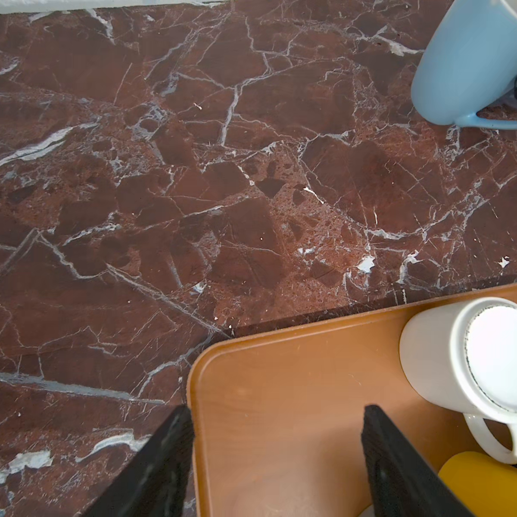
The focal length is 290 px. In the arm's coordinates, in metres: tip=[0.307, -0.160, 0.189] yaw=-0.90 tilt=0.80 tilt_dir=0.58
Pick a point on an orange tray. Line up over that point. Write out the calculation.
Orange tray: pixel (269, 380)
Where the gripper would land: (258, 386)
Error right in the image ≈ 0.010 m
Error up in the image ≈ 0.005 m
Image right, in the arm's axes = (cos(yaw), sin(yaw)) = (cos(-0.90), sin(-0.90)) = (0.622, -0.783)
Image up, in the arm's axes = (-sin(yaw), cos(yaw)) = (0.783, 0.622)
Move = error right × image right + error up × image up = 0.010 × (0.622, -0.783) + 0.005 × (0.783, 0.622) = (0.010, -0.005) m
New position = tip + move = (0.307, -0.160) + (0.010, -0.005) = (0.317, -0.165) m
Distance to move = √(0.010² + (-0.005)²) = 0.011 m
Lined up to begin with (within 0.02 m)? 0.011 < 0.02, so yes
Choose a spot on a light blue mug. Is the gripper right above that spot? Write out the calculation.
Light blue mug: pixel (478, 59)
Where the gripper would land: (258, 386)
Error right in the image ≈ 0.157 m
Error up in the image ≈ 0.215 m
Image right, in the arm's axes = (cos(yaw), sin(yaw)) = (cos(-0.90), sin(-0.90)) = (0.622, -0.783)
Image up, in the arm's axes = (-sin(yaw), cos(yaw)) = (0.783, 0.622)
Move = error right × image right + error up × image up = 0.157 × (0.622, -0.783) + 0.215 × (0.783, 0.622) = (0.266, 0.011) m
New position = tip + move = (0.307, -0.160) + (0.266, 0.011) = (0.573, -0.149) m
Distance to move = √(0.266² + 0.011²) = 0.266 m
Lined up (within 0.02 m)? 0.266 ≥ 0.02, so no
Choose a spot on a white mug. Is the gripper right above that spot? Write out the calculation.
White mug: pixel (483, 358)
Where the gripper would land: (258, 386)
Error right in the image ≈ 0.155 m
Error up in the image ≈ 0.019 m
Image right, in the arm's axes = (cos(yaw), sin(yaw)) = (cos(-0.90), sin(-0.90)) = (0.622, -0.783)
Image up, in the arm's axes = (-sin(yaw), cos(yaw)) = (0.783, 0.622)
Move = error right × image right + error up × image up = 0.155 × (0.622, -0.783) + 0.019 × (0.783, 0.622) = (0.111, -0.110) m
New position = tip + move = (0.307, -0.160) + (0.111, -0.110) = (0.418, -0.270) m
Distance to move = √(0.111² + (-0.110)²) = 0.156 m
Lined up (within 0.02 m)? 0.156 ≥ 0.02, so no
